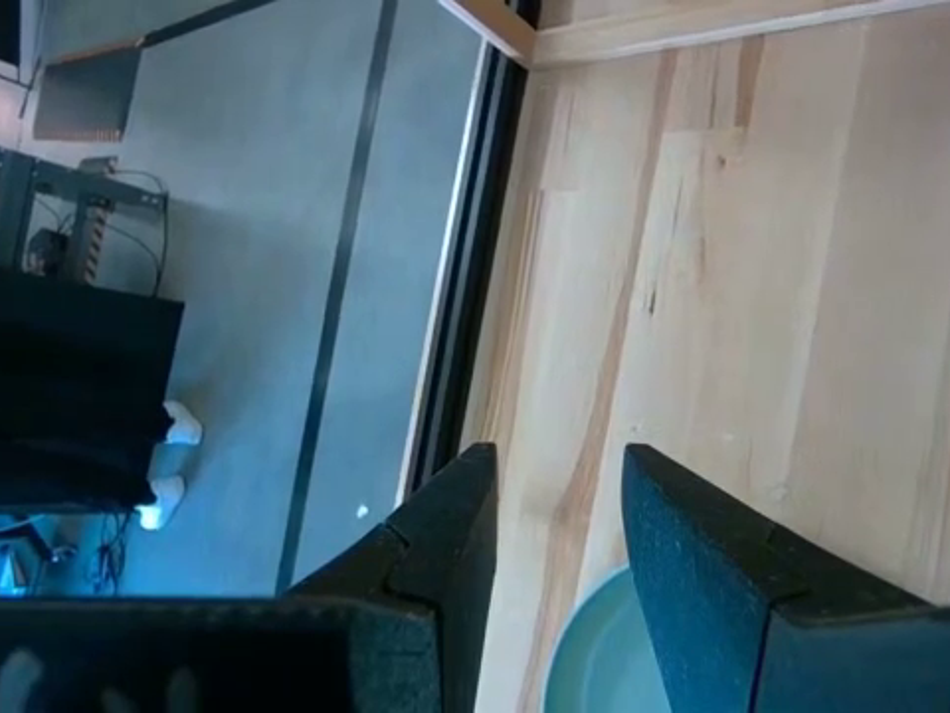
fingertip distance (the mint green plate at (588, 644)): 23.2 centimetres.
